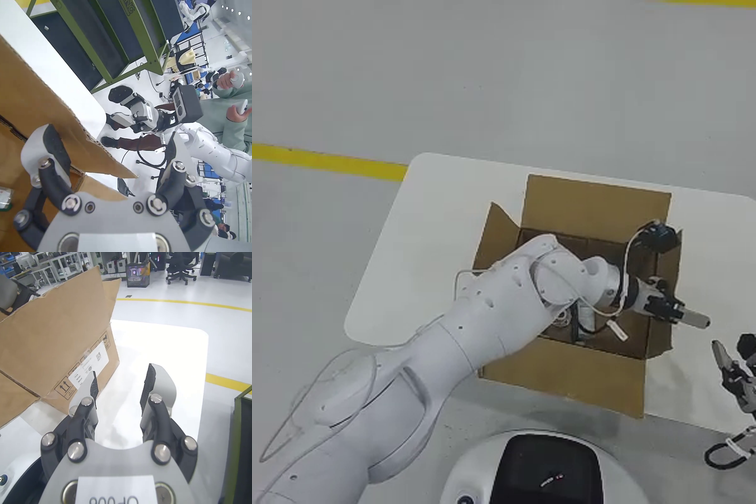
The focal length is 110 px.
Does pixel column 20, row 50 or pixel column 194, row 219 sit farther from the camera?
Farther: pixel column 20, row 50
Depth of pixel column 153, row 101 from the viewer?
Around 2518 millimeters.
Is the distance from the camera to pixel column 158, row 57 greater than the distance to pixel column 33, row 30? (Y/N)
Y.
Camera distance of pixel column 45, row 192?
60 millimeters, roughly.
How far back from the lens is pixel column 218, row 27?
The depth is 4498 millimeters.
